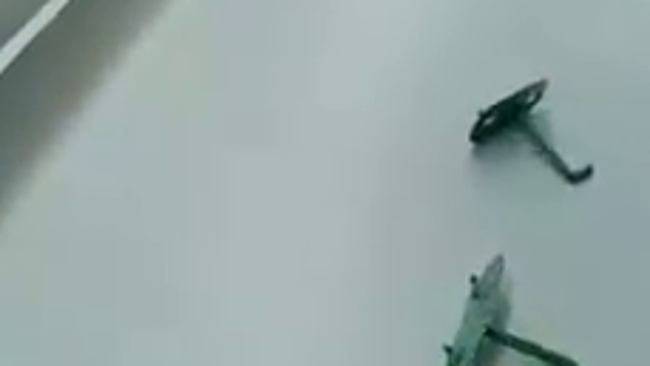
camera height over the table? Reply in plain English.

It's 16.9 cm up.

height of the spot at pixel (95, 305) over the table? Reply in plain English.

Its height is 0.0 cm.

